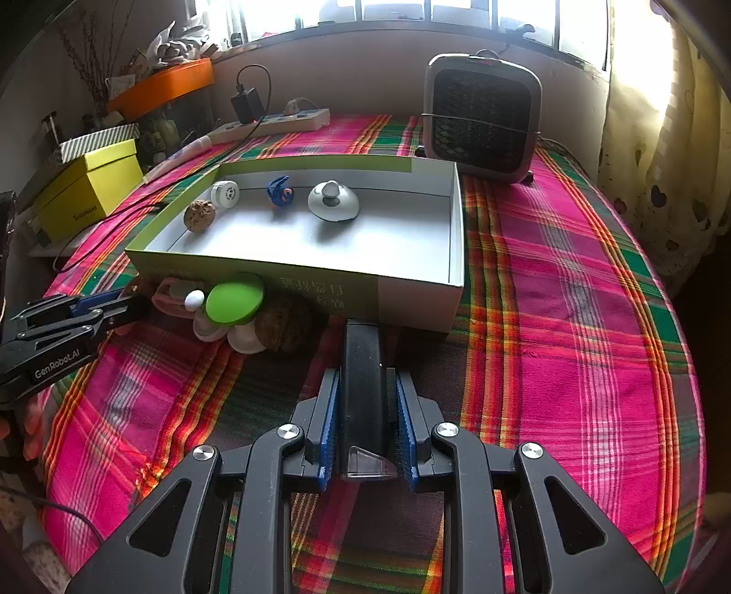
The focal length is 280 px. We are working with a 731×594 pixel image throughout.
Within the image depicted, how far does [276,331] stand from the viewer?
13.1cm

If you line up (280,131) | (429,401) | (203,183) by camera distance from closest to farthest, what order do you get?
(429,401), (203,183), (280,131)

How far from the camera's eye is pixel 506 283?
0.538 ft

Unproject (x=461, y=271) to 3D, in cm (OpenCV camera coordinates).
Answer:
(4.4, -1.6, 12.1)

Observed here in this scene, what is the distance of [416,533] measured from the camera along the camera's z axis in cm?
8.5

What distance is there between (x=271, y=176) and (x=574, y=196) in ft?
1.14

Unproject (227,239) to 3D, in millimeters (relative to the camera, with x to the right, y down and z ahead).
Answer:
(-112, -55, 209)

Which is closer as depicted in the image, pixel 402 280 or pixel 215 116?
pixel 402 280

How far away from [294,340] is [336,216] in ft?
0.35

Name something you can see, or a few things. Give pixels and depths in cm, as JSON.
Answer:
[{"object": "green disc", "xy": [234, 299], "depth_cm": 12.8}, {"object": "long black bar", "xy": [362, 392], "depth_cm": 10.4}, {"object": "brown ball", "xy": [283, 322], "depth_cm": 13.2}, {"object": "shallow white box", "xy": [411, 297], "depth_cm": 12.7}, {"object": "grey fan heater", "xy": [481, 116], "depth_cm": 20.2}]

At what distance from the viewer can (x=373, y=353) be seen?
0.12m

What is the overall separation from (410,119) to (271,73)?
0.35 meters

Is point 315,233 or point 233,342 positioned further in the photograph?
point 315,233

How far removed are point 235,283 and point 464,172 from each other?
9.68 inches

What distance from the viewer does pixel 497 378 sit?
12.6 cm

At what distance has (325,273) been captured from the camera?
0.13m

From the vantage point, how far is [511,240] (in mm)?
191

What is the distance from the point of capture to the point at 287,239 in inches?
7.92
